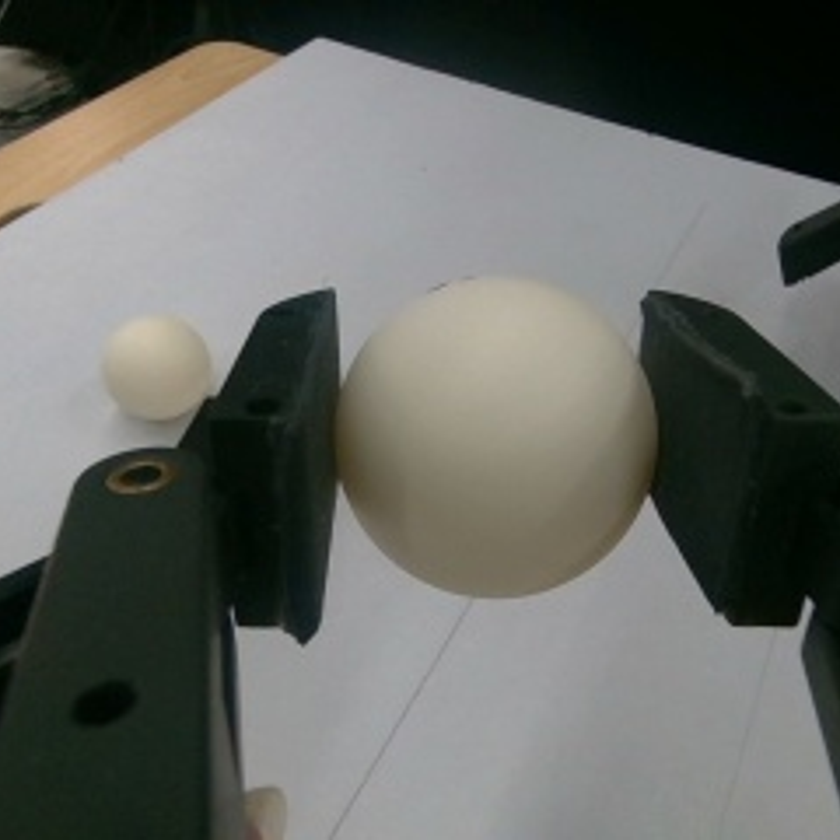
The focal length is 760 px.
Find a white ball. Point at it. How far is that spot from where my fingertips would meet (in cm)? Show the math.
Where the fingertips would meet: pixel (473, 387), depth ~ 10.8 cm
White ball: pixel (155, 358), depth ~ 27.6 cm
Forward = object depth - fingertip depth = 27.6 - 10.8 = 16.8 cm
Right of the fingertips ~ -10.8 cm
Down from the fingertips ~ -1.8 cm
Distance = sqrt(forward**2 + right**2 + down**2) = sqrt(16.8**2 + (-10.8)**2 + (-1.8)**2) = 20.1 cm
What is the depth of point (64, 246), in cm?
37.0
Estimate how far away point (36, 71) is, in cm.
193.4
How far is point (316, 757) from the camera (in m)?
0.216
